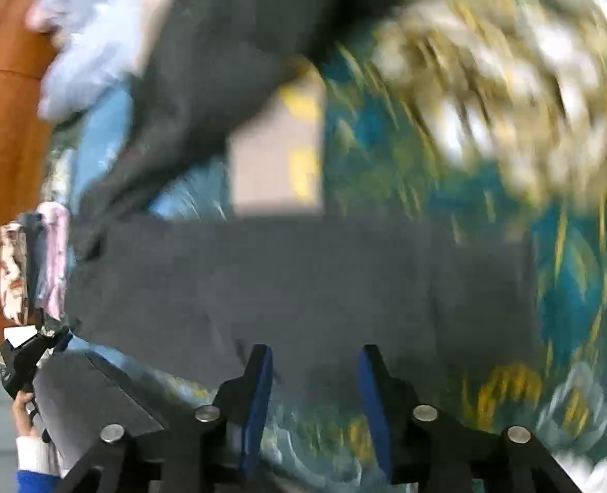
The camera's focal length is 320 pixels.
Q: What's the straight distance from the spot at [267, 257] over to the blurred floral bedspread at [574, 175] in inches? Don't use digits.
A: Nine inches
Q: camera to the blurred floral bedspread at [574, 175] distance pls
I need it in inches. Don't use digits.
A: Five inches
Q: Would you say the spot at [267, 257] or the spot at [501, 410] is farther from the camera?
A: The spot at [267, 257]
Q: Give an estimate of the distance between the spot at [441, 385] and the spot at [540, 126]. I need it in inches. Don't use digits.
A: Seven inches
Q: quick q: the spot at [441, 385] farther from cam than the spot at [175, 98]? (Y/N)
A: N
